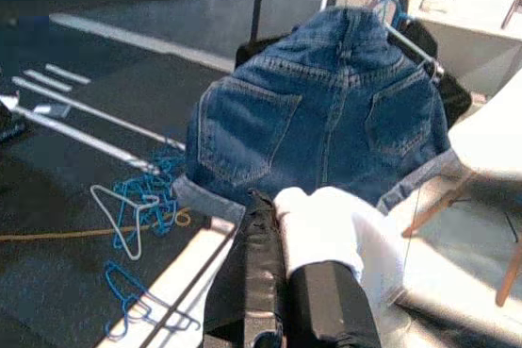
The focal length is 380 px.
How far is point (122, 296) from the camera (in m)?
1.04
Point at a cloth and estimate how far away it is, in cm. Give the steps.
Pixel: (331, 107)
Edges: (201, 211), (418, 68)
Size in the image = √((418 − 201)² + (211 − 68)²) = 260 px
Physical size ≈ 36.7 cm
Distance from the camera = focal length × physical size / size in the image = 380 × 36.7 / 260 = 53.6 cm
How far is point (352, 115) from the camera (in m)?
0.53
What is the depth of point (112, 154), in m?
1.51
